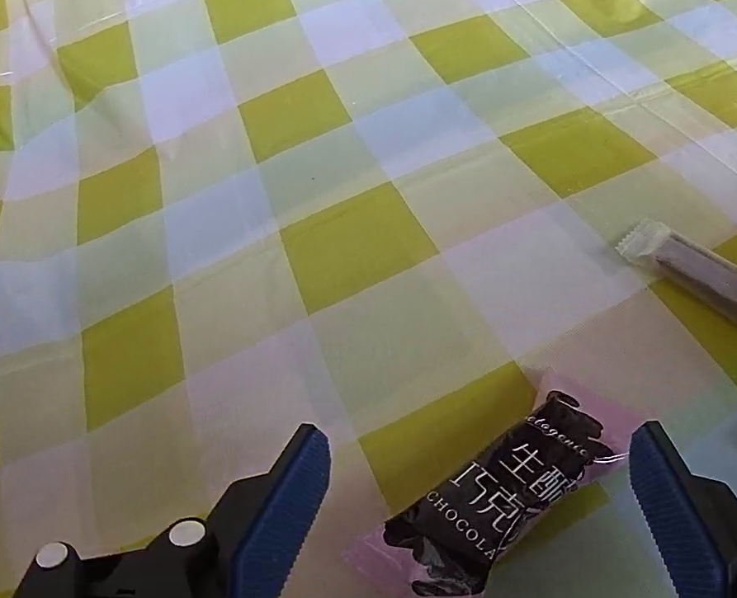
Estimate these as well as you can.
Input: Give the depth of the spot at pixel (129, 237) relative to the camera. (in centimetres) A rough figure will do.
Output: 25 centimetres.
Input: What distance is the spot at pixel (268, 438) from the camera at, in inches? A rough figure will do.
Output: 7 inches.
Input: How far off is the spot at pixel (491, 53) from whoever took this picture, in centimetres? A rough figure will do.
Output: 28 centimetres.
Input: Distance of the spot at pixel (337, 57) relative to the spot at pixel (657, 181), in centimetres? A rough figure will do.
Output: 20 centimetres.
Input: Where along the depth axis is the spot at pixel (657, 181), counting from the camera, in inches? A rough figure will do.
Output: 8 inches.
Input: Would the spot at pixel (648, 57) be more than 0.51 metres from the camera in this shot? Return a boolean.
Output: False
